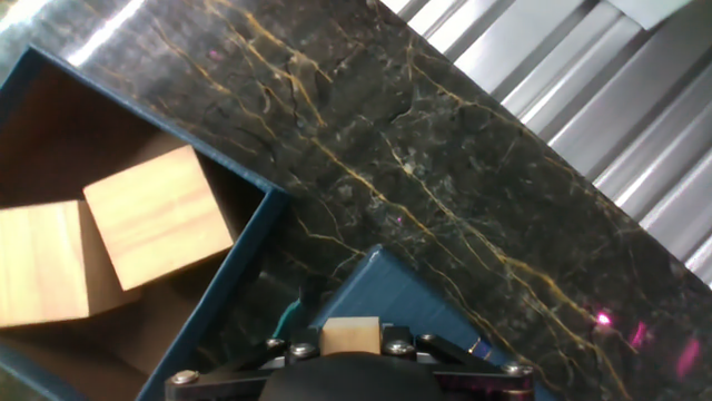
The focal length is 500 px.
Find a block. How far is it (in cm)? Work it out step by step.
Pixel: (60, 285)
Opposite edges: (56, 202), (70, 318)
Apparent size = √((70 - 56)² + (318 - 202)²) = 117 px
Actual size ≈ 6.0 cm
Distance = focal length · actual size / apparent size = 500 · 6.0 / 117 = 25.6 cm
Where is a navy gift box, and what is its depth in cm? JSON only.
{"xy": [78, 133], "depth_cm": 31.7}
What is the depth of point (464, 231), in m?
0.32
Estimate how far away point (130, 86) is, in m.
0.32
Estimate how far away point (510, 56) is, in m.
0.33
